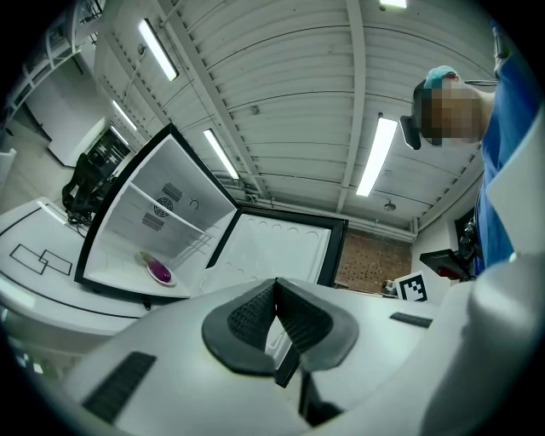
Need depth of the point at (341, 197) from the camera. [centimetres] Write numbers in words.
Two hundred thirty centimetres
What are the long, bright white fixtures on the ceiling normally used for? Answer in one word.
Lighting
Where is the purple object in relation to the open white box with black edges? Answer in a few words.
Inside the white box
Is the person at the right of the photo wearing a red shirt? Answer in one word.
No
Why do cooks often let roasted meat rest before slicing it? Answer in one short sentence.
Resting helps the meat keep its juices when it is cut.
